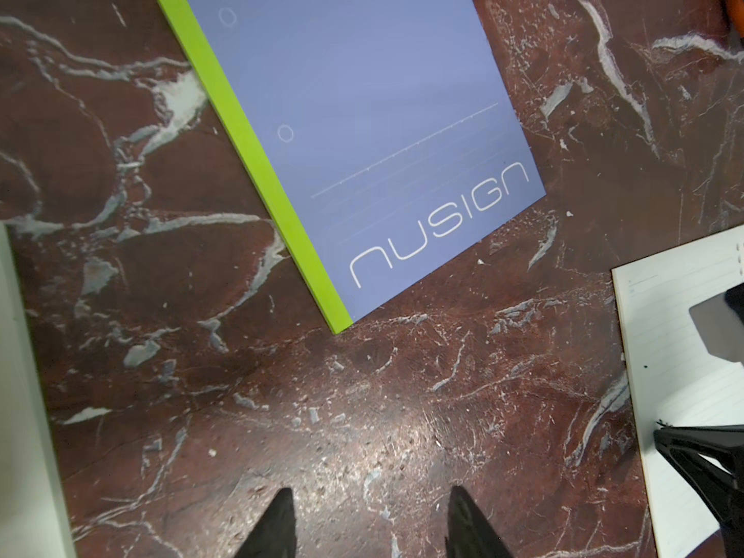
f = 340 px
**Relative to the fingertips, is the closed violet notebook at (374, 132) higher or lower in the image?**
higher

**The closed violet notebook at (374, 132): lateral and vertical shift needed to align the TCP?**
2 millimeters right / 83 millimeters up

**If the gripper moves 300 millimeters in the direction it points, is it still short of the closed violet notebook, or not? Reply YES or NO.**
NO

